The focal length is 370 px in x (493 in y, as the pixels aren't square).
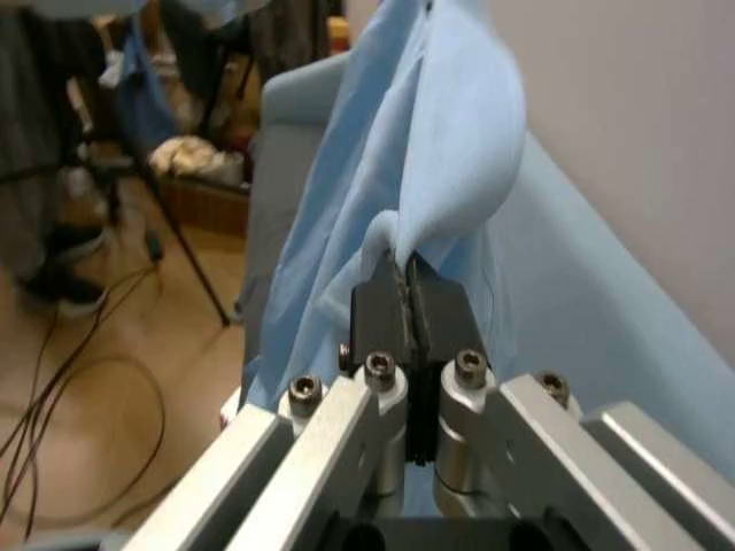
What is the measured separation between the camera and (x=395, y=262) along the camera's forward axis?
5.25 inches

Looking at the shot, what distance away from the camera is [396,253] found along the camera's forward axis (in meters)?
0.133
